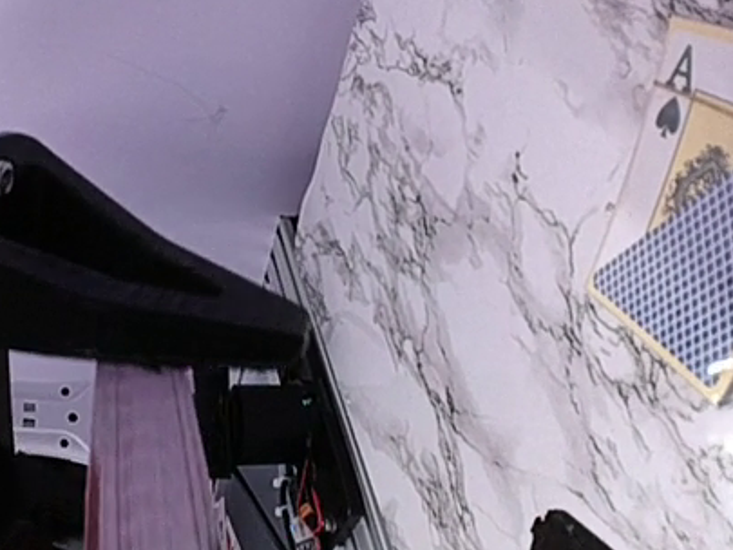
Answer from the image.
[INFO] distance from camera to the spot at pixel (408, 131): 36.6 centimeters
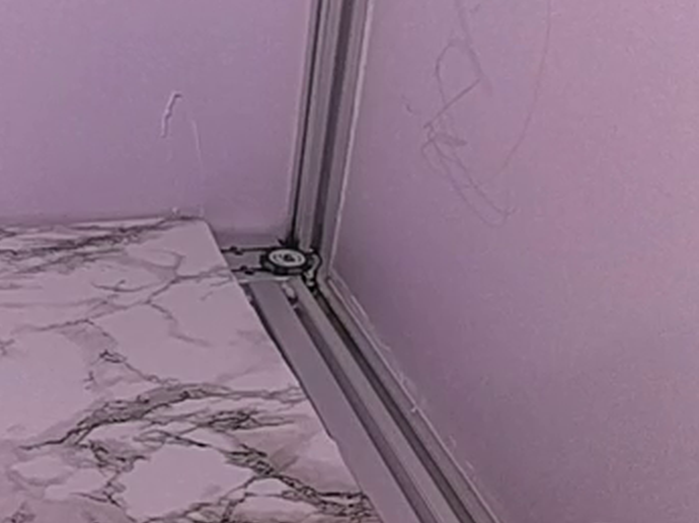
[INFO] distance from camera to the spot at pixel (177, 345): 37.0 centimeters
